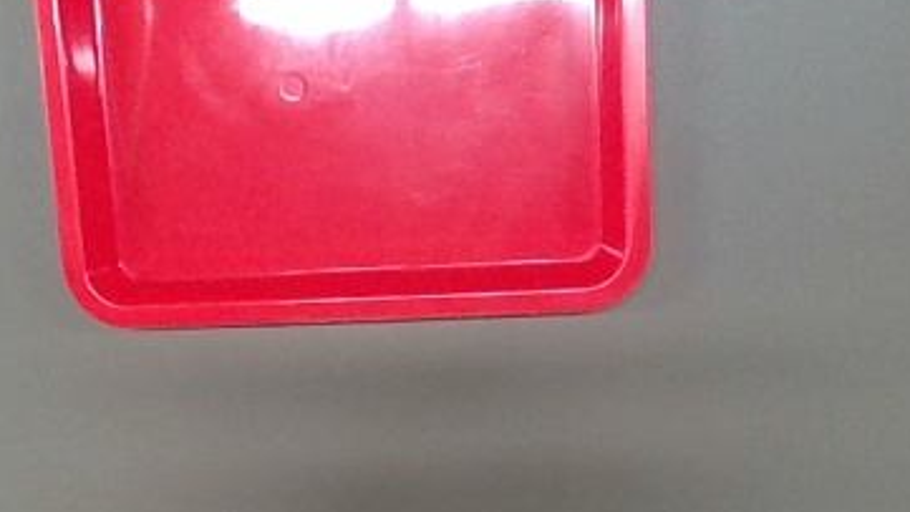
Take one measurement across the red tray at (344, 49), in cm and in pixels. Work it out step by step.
True span ≈ 33.0 cm
Opposite edges: (47, 86), (646, 55)
Apparent span = √((646 - 47)² + (86 - 55)²) = 600 px
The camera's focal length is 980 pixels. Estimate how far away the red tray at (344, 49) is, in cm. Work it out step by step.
Distance = focal length × true span / apparent span = 980 × 33.0 / 600 = 53.9 cm
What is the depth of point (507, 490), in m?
0.585
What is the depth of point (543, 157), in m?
0.552
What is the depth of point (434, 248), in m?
0.566
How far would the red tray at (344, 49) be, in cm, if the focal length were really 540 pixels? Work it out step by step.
Distance = focal length × true span / apparent span = 540 × 33.0 / 600 = 29.7 cm
